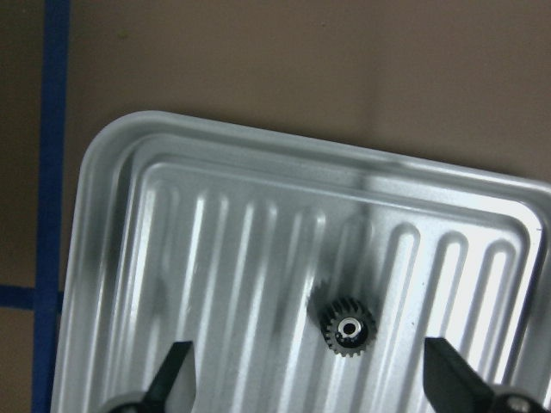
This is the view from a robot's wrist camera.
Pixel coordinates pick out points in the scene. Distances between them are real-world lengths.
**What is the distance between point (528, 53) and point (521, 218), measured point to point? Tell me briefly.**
I'd say 66 millimeters.

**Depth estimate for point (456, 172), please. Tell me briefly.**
Point (456, 172) sits about 157 millimeters away.

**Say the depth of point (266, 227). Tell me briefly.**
Around 164 millimeters.

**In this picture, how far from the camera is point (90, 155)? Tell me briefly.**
Looks like 148 millimeters.

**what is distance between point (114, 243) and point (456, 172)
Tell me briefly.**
About 140 millimeters apart.

